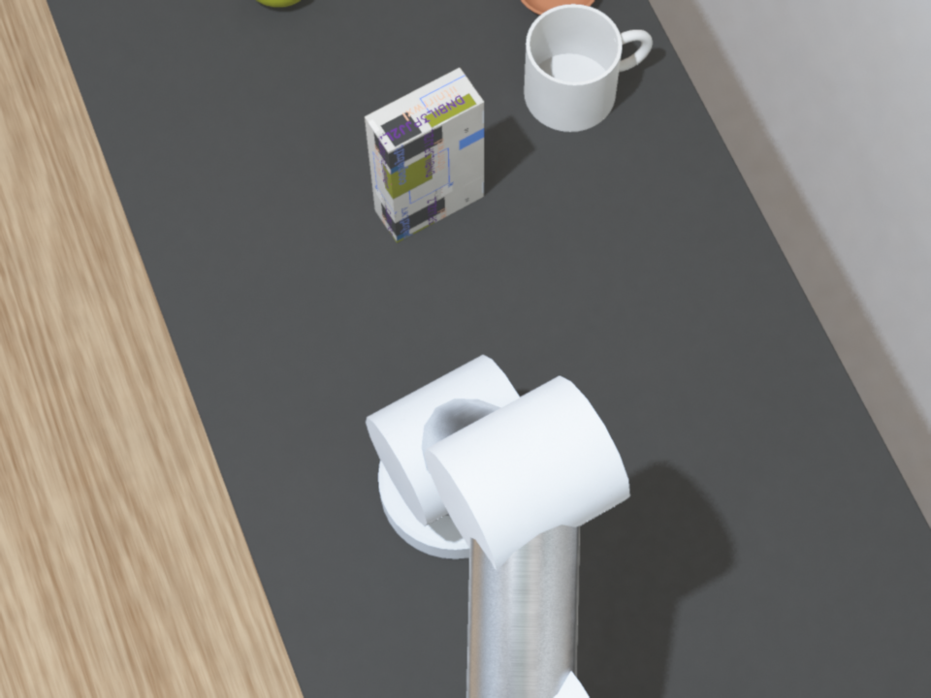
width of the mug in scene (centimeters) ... 10
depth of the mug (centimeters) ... 174
